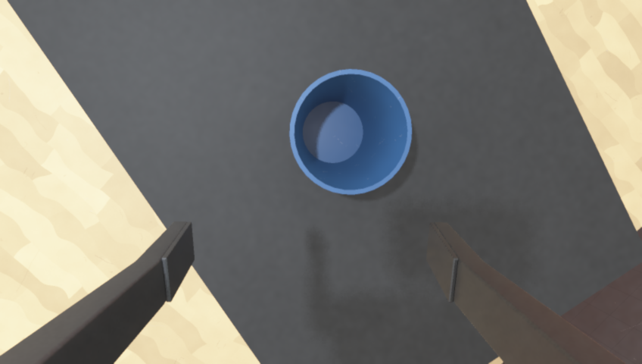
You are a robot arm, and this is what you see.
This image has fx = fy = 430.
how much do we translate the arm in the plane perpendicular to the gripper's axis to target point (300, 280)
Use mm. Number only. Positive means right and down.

(-11, 133)

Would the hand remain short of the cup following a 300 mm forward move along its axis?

no

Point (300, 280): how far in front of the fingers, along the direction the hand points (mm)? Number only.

204

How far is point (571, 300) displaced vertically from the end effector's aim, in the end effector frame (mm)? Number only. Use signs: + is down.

171

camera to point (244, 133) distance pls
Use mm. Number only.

356

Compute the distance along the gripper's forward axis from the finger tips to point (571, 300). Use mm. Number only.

225

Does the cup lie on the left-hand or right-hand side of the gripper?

right

